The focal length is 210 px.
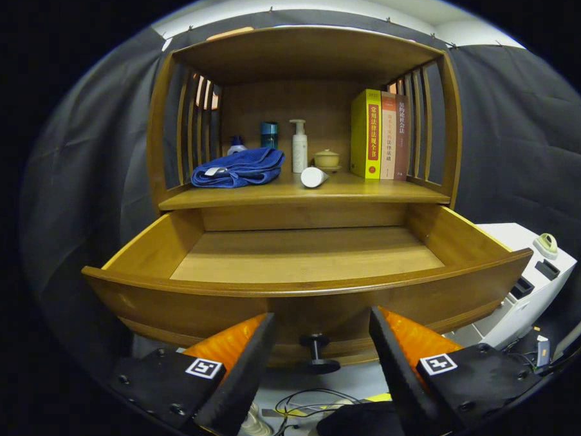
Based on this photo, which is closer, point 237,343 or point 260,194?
point 237,343

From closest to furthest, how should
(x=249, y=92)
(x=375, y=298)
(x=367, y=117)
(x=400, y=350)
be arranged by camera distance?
(x=400, y=350) < (x=375, y=298) < (x=367, y=117) < (x=249, y=92)

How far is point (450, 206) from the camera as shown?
0.317 m

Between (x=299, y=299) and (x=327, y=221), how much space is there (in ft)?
1.190

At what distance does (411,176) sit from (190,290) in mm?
535

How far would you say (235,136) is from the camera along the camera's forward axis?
1.943ft

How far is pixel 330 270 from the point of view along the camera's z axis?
0.333 m

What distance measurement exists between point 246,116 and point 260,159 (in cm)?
29.3

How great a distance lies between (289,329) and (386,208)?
1.353ft

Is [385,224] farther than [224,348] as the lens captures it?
Yes

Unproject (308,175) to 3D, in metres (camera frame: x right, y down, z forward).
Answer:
(0.030, -0.087, 0.367)

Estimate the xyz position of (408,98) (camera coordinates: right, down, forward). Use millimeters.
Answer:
(292, -379, 410)

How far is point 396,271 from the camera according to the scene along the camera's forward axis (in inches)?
12.18

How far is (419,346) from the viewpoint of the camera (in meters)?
0.074

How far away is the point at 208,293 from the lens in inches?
5.29

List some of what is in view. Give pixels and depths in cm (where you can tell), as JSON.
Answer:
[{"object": "wooden drawer", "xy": [175, 301], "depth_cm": 14.1}, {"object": "white appliance", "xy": [515, 316]}, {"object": "small blue-capped bottle", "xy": [237, 145], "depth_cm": 59.7}, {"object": "small lidded bowl", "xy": [327, 159], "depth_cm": 55.8}, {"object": "teal cup", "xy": [269, 133], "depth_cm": 57.7}, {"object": "countertop", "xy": [380, 190], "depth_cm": 35.7}]

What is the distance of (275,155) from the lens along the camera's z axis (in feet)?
1.582

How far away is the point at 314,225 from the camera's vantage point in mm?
486
